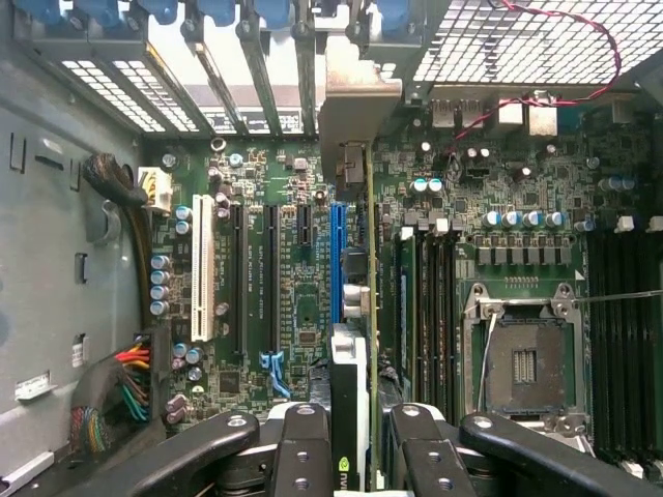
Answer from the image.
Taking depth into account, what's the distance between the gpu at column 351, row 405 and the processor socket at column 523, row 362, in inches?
Looks like 6.9 in.
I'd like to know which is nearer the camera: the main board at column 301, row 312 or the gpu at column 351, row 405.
The closer one is the gpu.
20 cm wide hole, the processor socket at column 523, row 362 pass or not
yep
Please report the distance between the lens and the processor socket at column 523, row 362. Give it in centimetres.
Around 25.2 cm.
